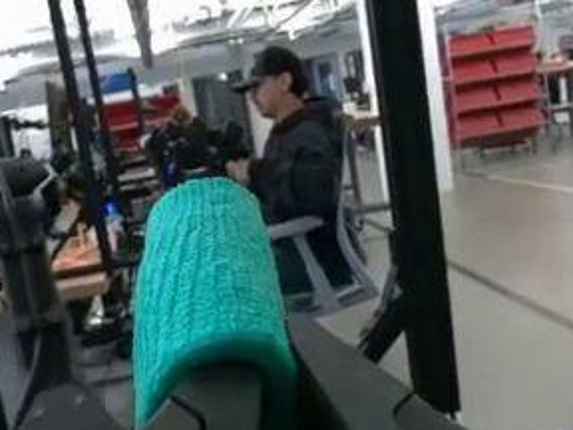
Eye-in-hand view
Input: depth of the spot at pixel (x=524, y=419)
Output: 245 cm from the camera.
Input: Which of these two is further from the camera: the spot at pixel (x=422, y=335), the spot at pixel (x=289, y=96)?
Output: Farther: the spot at pixel (x=289, y=96)
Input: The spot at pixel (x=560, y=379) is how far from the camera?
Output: Maybe 270 cm.
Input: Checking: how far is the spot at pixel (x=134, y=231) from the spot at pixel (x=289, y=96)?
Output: I'd say 77 cm.
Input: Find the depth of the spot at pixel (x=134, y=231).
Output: Estimated at 242 cm.
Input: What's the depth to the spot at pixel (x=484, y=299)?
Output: Maybe 365 cm.
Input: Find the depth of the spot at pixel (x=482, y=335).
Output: The spot at pixel (x=482, y=335) sits about 322 cm away.
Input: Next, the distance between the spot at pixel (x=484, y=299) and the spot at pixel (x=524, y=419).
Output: It's about 124 cm.
